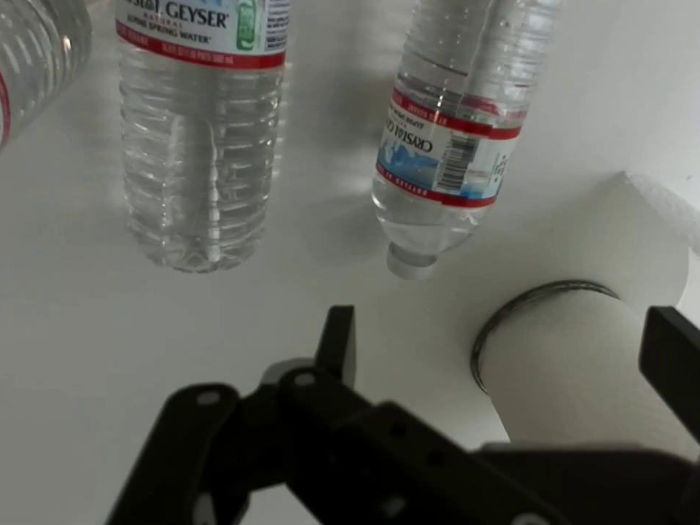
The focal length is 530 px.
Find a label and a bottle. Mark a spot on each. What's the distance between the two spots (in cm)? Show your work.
Label: pixel (222, 33), depth ≈ 19.1 cm
Bottle: pixel (477, 41), depth ≈ 21.6 cm
Offset across the image ≈ 9.5 cm
Depth offset = 21.6 - 19.1 = 2.5 cm
Distance = √(offset across the image² + depth offset²) = √(9.5² + 2.5²) = 9.8 cm
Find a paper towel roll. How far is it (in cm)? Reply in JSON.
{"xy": [572, 394], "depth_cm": 31.9}
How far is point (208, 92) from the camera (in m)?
0.202
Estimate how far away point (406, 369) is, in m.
0.403
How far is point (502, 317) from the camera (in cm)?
38.4
